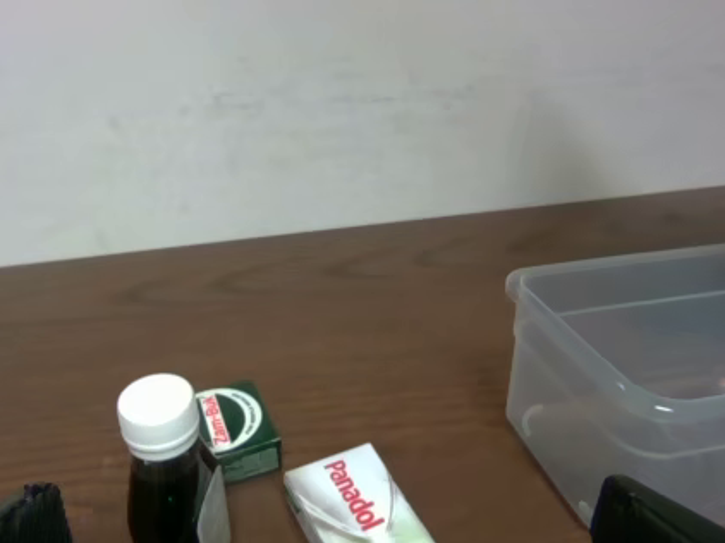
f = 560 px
Image question: is the bottle up or down from the white cap at (158, 406)?
Answer:
down
Which is it for the small green box at (241, 439) to reach the white cap at (158, 406): farther from the camera, or closer to it?
Answer:
closer
Looking at the gripper camera image, is the white cap at (158, 406) narrower than 0.06 m?
Answer:
yep
